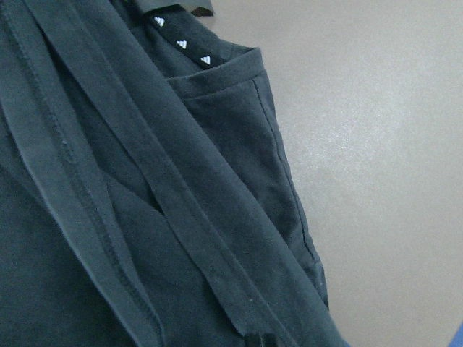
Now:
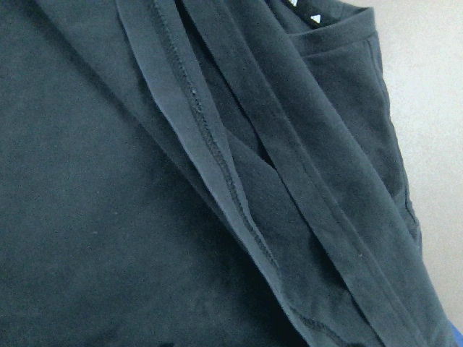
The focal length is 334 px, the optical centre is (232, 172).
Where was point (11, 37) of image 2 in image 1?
out of view
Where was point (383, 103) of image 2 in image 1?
[272, 141]
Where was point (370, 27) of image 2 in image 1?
[256, 67]
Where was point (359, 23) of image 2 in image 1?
[244, 64]
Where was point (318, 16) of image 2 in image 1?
[208, 57]
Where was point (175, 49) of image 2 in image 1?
[45, 99]
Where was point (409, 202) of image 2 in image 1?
[309, 238]
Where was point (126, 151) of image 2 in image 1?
[0, 206]
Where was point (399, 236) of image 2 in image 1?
[291, 277]
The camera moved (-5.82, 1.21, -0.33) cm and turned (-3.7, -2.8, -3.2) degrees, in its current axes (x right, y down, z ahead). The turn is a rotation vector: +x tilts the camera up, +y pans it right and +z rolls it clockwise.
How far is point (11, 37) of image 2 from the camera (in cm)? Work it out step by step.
Match in image 1: out of view, so can't triangulate
Depth by eye ≈ 18.7 cm
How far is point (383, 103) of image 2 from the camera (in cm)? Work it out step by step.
Match in image 1: (272, 141)
Lens distortion: small
Without the rotation = (272, 141) rotated by (3.7, 2.8, 3.2) degrees = (291, 122)
Parallax in x = 291 - 383 = -92 px
Pixels from centre = 291 - 232 = 59 px
Depth = (focal length * move right - pixels from centre * move ahead) / parallax = (334 * (-5.82) - 59 * (-0.33)) / (-92) = (-1943.88 - (-19.47)) / (-92) = -1924.41 / (-92) = 20.9 cm
